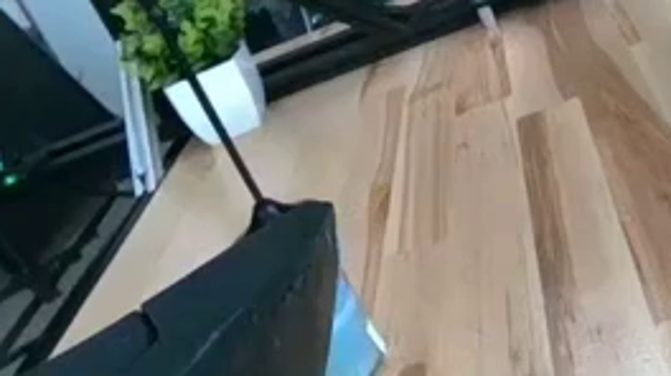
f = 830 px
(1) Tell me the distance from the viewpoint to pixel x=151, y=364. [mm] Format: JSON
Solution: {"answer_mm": 69}
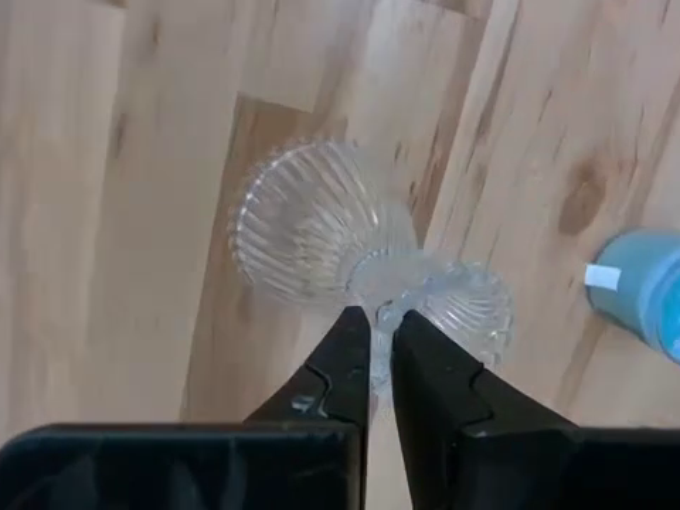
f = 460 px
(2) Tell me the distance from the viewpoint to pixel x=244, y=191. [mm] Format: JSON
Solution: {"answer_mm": 184}
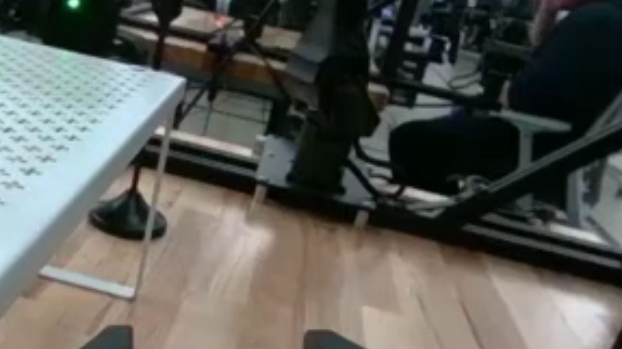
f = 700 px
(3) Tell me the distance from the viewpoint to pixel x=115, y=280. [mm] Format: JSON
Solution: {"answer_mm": 509}
